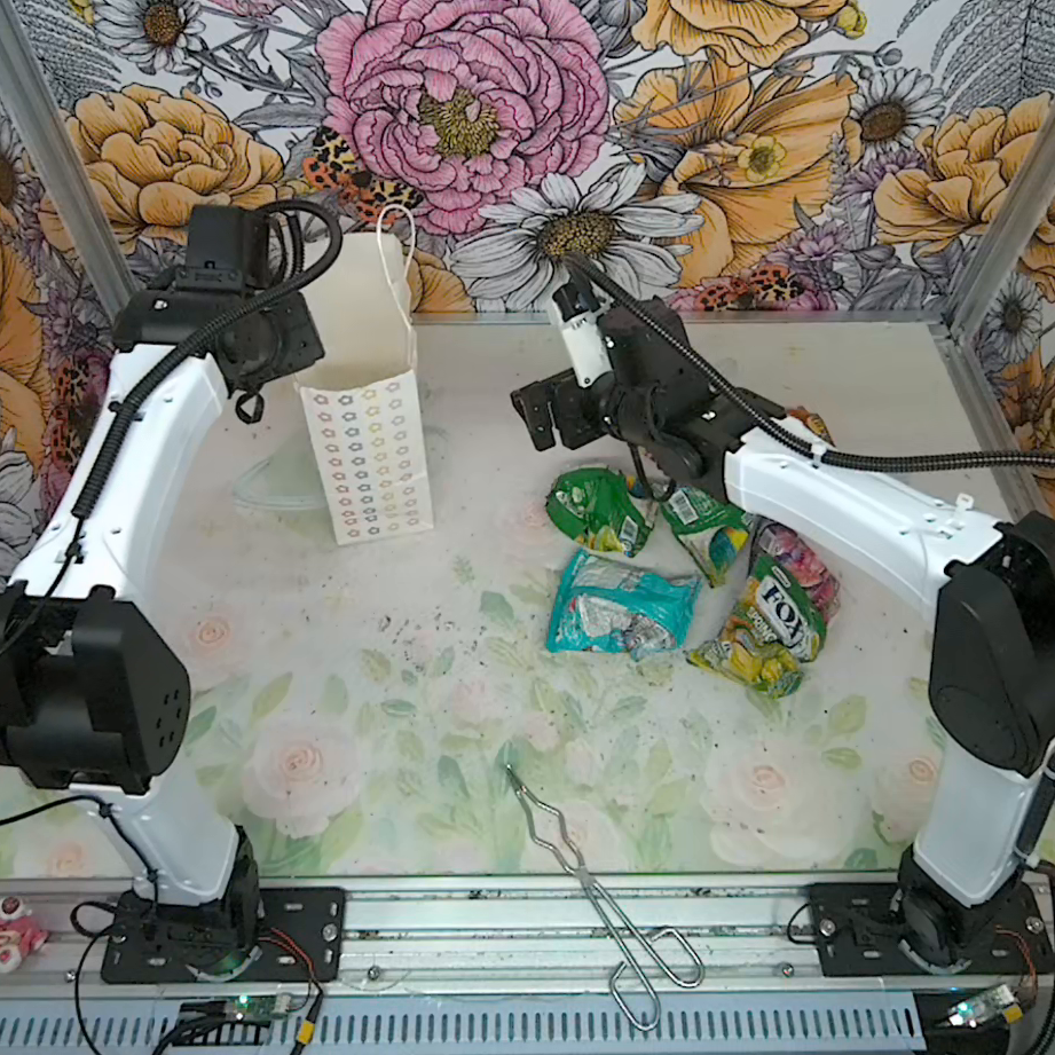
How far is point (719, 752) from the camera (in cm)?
86.2
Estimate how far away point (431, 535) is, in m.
1.01
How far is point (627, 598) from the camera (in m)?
0.91
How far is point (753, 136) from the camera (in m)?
1.06
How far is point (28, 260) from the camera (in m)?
1.02
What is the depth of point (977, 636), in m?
0.47
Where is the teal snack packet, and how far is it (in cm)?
(601, 605), 90.0 cm
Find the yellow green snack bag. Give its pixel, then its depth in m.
(787, 603), 0.850 m
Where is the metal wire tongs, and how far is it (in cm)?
(637, 945), 75.3 cm
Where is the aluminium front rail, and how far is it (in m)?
(472, 943), 0.764 m
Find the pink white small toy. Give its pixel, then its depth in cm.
(6, 936), 72.1 cm
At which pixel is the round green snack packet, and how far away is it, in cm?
(591, 504), 97.1 cm
